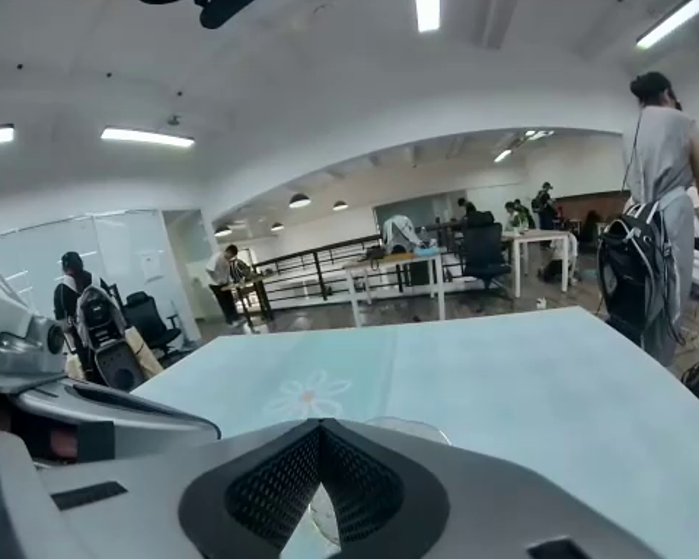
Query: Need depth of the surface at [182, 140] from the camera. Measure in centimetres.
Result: about 205.7 centimetres
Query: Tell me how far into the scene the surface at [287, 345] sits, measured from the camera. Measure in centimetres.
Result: about 56.0 centimetres
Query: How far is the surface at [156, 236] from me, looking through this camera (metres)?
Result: about 2.618 metres
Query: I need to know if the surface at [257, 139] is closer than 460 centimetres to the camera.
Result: yes
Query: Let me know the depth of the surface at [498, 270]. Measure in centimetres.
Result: about 210.9 centimetres
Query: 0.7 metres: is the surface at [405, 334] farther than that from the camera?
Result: no
